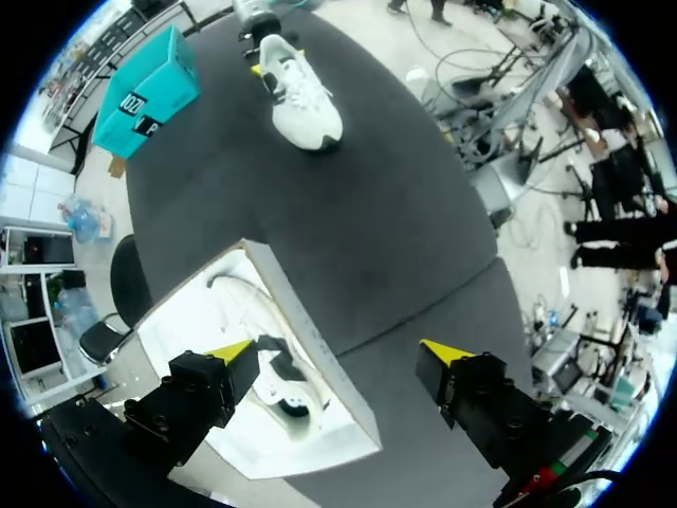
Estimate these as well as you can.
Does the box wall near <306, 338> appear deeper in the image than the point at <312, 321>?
no
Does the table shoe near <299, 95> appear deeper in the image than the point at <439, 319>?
no
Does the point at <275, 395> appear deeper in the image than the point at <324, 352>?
no
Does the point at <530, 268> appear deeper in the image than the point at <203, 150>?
yes
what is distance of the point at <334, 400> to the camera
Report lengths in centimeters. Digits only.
35.0
